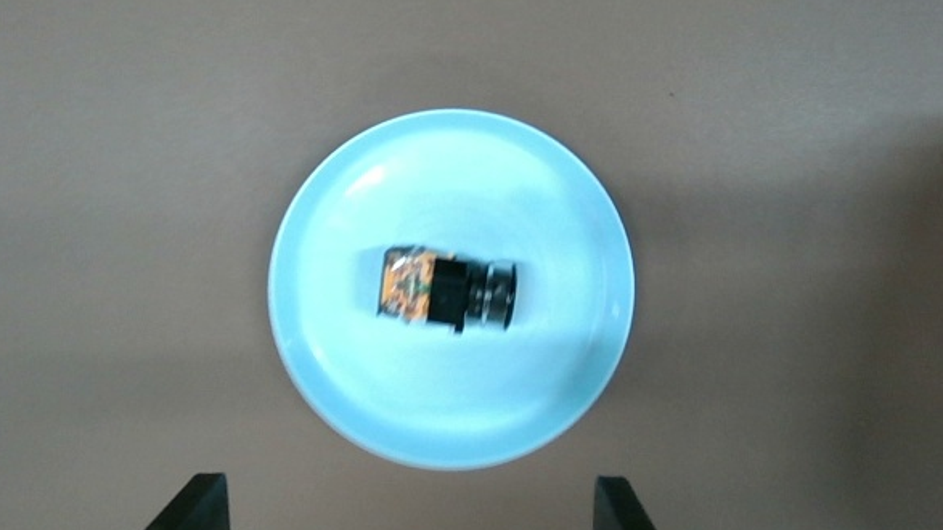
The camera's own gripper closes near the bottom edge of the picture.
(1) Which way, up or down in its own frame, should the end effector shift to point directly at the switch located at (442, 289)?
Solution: Up.
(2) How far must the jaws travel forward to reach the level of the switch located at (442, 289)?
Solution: 0.144 m.
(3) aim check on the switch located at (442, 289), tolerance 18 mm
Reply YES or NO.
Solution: NO
